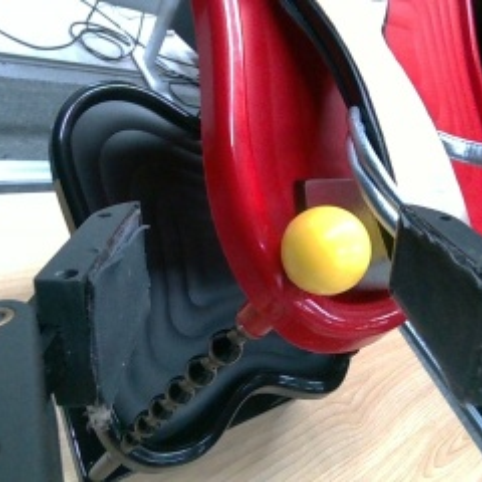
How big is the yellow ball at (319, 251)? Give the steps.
Physical size ≈ 3.0 cm
Edge pixels: (282, 251), (370, 251)
Size in the image = 370 - 282 = 88 px
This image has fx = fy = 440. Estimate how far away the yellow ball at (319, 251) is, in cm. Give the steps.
Distance from the camera = focal length * physical size / size in the image = 440 * 3.0 / 88 = 15.0 cm
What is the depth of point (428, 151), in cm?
17.2
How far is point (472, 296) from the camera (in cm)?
7.7
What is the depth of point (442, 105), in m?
0.293
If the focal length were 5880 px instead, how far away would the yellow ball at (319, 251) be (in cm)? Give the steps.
Distance from the camera = focal length * physical size / size in the image = 5880 * 3.0 / 88 = 200.5 cm
